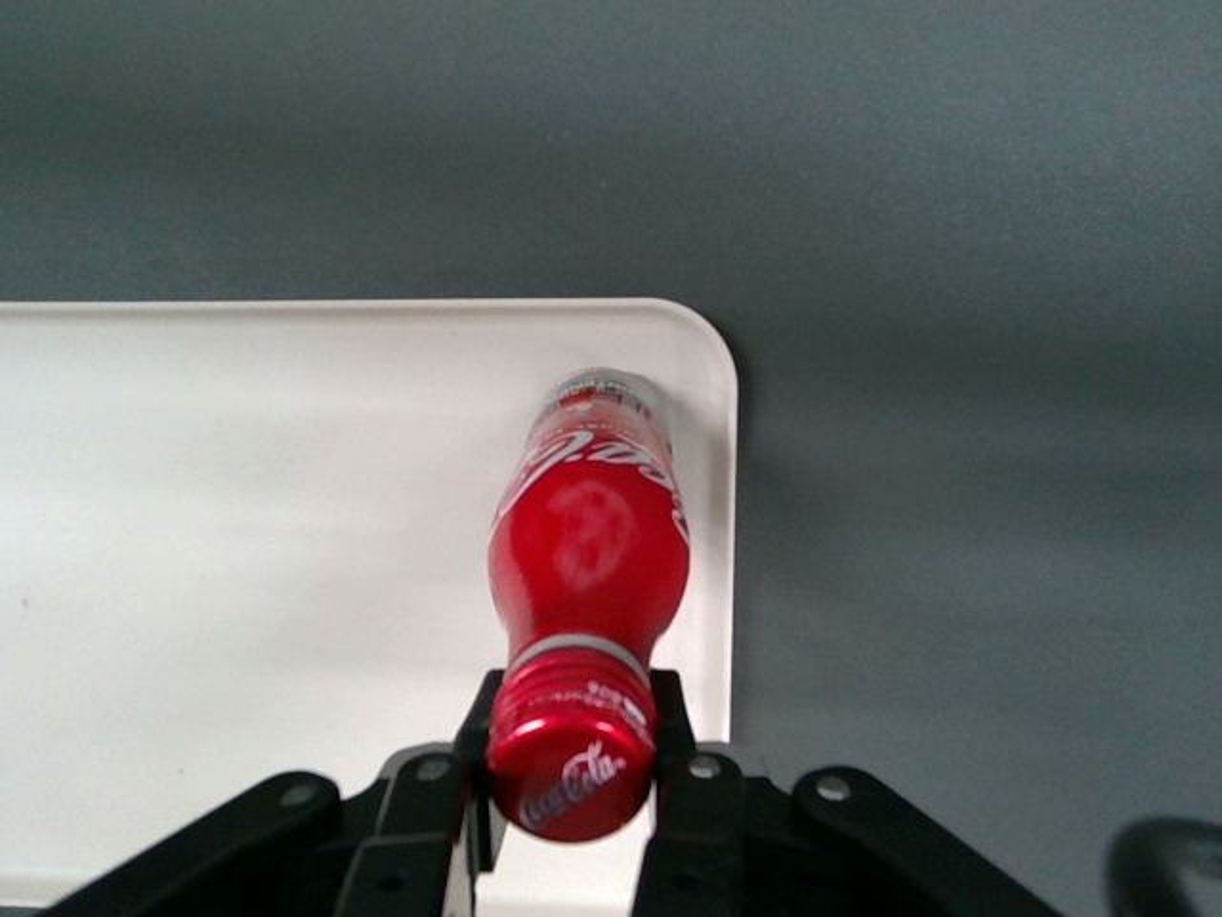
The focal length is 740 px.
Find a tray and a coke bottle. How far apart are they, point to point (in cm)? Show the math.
Tray: at (268, 478), depth ≈ 30.7 cm
Coke bottle: at (587, 543), depth ≈ 15.5 cm
Offset across the image ≈ 14.1 cm
Depth offset = 30.7 - 15.5 = 15.2 cm
Total distance = √(offset across the image² + depth offset²) = √(14.1² + 15.2²) = 20.7 cm
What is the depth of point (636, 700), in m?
0.118
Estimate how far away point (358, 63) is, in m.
0.285
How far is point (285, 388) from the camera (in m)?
0.302
